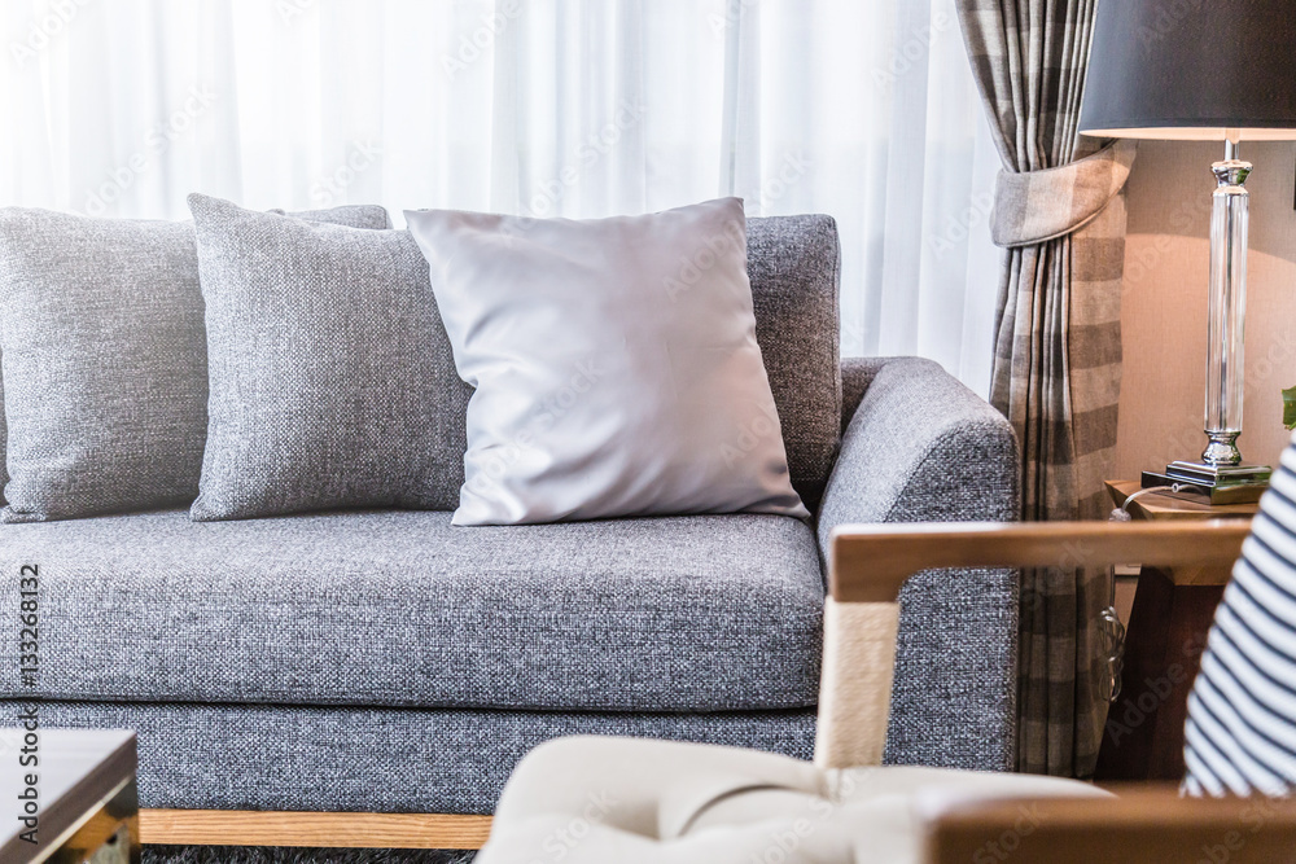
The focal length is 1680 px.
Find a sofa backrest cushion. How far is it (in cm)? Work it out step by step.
Pixel: (801, 337)
Edge pixels: (788, 218), (814, 508)
Size in pixels = √((814 - 788)² + (508 - 218)²) = 291 px
True size ≈ 41.6 cm
Distance from the camera = focal length · true size / size in pixels = 1680 · 41.6 / 291 = 240.2 cm
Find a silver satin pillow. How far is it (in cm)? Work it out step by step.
Pixel: (608, 365)
Edge pixels: (406, 218), (806, 513)
Size in pixels = √((806 - 406)² + (513 - 218)²) = 497 px
True size ≈ 65.1 cm
Distance from the camera = focal length · true size / size in pixels = 1680 · 65.1 / 497 = 220.1 cm
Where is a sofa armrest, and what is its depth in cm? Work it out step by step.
Pixel: (955, 606)
Edge pixels: (905, 358), (971, 766)
Size in pixels = √((971 - 905)² + (766 - 358)²) = 413 px
True size ≈ 47.0 cm
Distance from the camera = focal length · true size / size in pixels = 1680 · 47.0 / 413 = 191.2 cm
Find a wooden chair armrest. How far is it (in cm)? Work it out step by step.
Pixel: (1015, 547)
Edge pixels: (832, 562), (1248, 531)
Size in pixels = √((1248 - 832)² + (562 - 531)²) = 417 px
True size ≈ 37.3 cm
Distance from the camera = focal length · true size / size in pixels = 1680 · 37.3 / 417 = 150.3 cm
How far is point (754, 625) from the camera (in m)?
1.893
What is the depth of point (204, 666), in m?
1.925
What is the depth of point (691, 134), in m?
2.733
